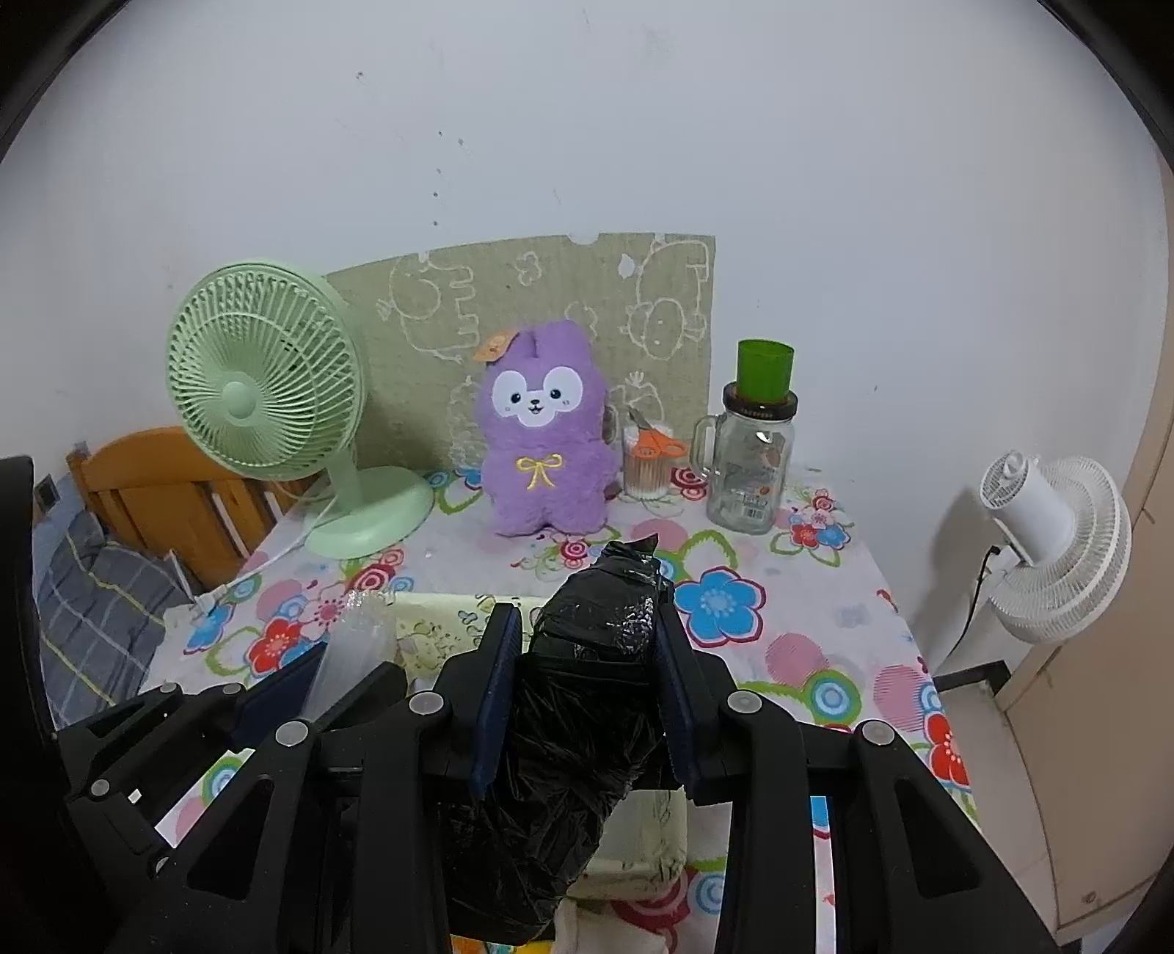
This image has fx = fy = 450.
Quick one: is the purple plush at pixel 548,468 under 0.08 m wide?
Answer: no
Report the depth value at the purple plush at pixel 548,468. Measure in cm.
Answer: 43.1 cm
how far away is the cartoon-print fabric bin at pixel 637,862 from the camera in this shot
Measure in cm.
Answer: 13.4 cm
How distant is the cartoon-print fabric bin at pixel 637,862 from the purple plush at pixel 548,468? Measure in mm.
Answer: 348 mm
